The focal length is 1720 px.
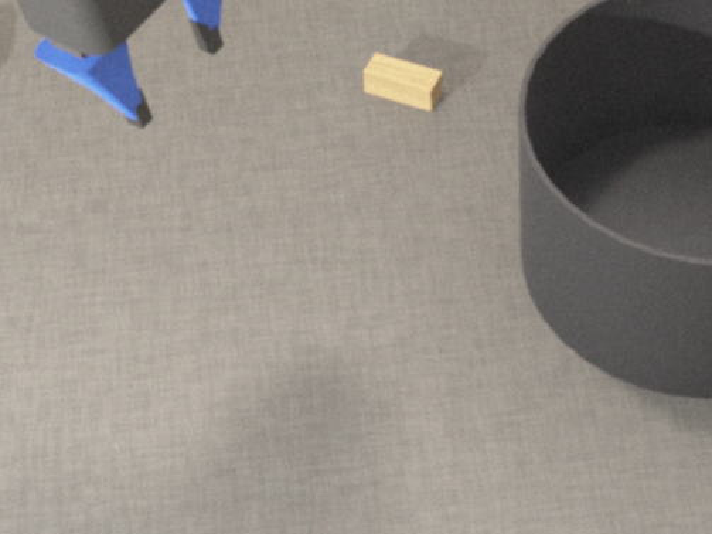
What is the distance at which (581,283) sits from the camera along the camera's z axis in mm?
870

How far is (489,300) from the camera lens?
3.105 feet

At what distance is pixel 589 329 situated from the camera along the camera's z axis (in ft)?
2.931

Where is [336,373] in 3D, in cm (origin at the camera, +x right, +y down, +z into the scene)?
(-1.1, 5.7, 92.3)

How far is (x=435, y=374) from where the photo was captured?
0.918 meters

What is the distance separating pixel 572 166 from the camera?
99.8 centimetres

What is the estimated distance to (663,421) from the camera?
892 millimetres

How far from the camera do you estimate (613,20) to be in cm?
93.8

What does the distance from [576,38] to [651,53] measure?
0.061 m

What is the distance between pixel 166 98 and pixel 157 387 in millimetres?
215

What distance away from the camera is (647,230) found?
3.167 feet

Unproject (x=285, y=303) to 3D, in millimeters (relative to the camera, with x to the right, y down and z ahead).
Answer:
(-39, 20, 953)

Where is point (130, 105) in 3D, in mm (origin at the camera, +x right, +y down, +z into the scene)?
(-98, -70, 747)

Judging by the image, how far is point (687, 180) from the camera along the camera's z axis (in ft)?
3.235
